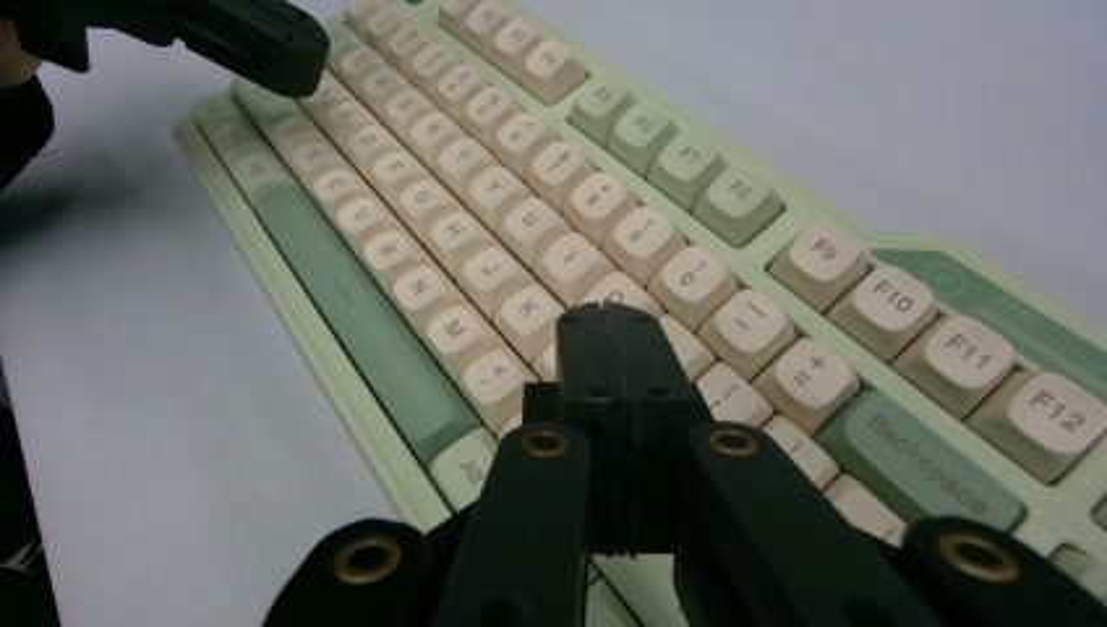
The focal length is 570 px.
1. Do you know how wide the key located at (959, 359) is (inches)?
approx. 0.8 in
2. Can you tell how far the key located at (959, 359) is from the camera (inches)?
approx. 4.9 in
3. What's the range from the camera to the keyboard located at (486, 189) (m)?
approx. 0.179 m
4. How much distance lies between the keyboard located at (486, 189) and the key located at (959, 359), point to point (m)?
approx. 0.133 m
